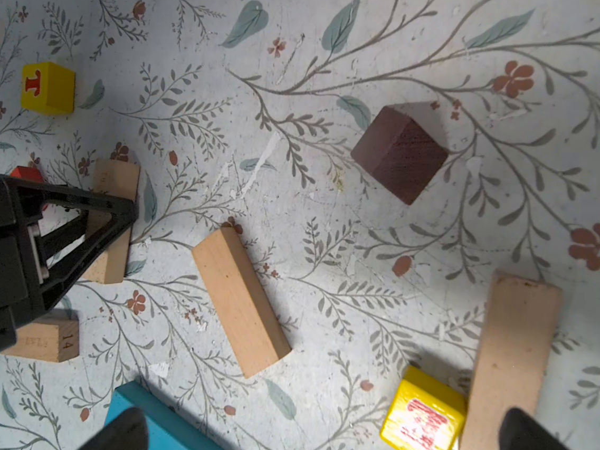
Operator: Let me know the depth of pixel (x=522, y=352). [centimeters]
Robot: Approximately 13.8 centimeters.
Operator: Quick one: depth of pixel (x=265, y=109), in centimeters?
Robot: 20.8 centimeters.
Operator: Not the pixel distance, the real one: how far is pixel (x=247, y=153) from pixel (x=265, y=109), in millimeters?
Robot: Roughly 26 millimeters in a straight line.
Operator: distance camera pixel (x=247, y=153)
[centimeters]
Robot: Depth: 21.3 centimeters.
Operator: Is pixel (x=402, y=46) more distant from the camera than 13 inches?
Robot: nope
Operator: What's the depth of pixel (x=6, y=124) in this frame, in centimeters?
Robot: Depth: 31.3 centimeters.
